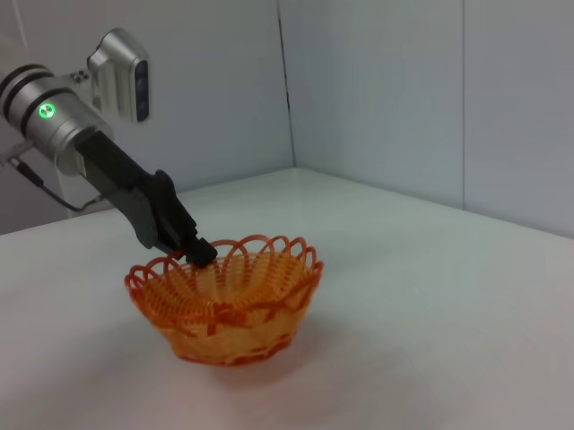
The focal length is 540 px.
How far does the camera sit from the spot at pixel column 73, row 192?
0.867 m
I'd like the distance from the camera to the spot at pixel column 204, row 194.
0.899 m
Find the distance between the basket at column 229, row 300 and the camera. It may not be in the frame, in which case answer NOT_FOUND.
0.435 m
